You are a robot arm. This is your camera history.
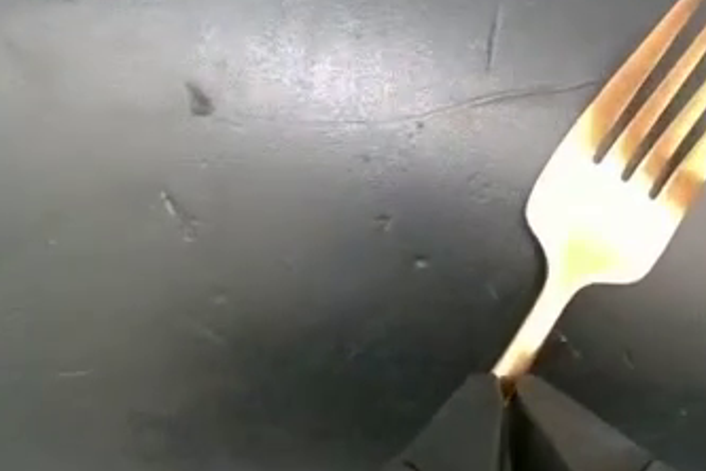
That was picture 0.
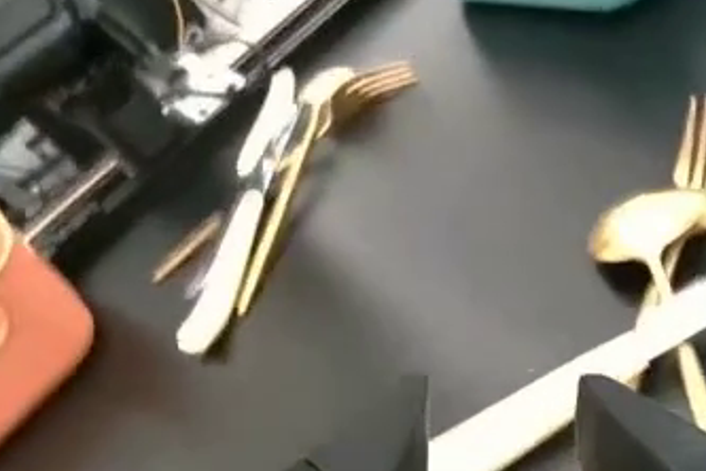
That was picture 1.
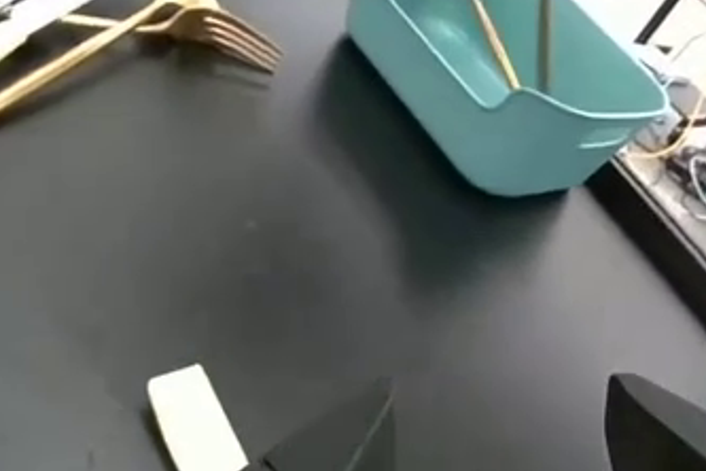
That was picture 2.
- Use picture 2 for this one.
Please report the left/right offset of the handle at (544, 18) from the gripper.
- It's 5.6 cm right.
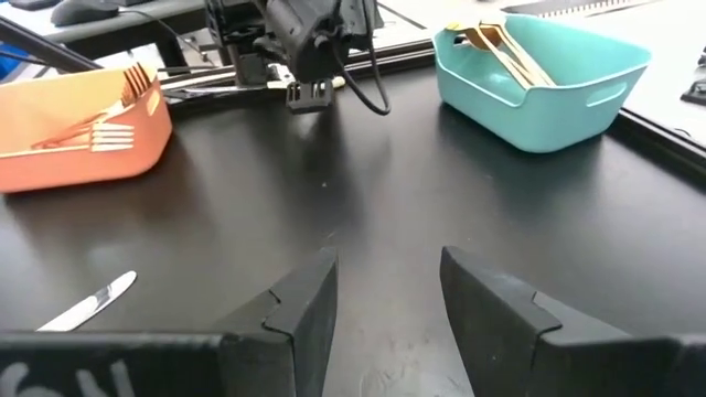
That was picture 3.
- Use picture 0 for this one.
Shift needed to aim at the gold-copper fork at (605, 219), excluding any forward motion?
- 1.8 cm right and 2.4 cm up, then it's aligned.
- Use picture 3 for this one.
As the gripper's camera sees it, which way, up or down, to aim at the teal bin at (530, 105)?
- Go up.
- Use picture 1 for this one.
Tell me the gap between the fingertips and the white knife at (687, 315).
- It measures 14.0 cm.
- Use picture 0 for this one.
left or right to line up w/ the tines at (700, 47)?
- right
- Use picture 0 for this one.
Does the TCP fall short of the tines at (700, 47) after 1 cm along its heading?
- yes
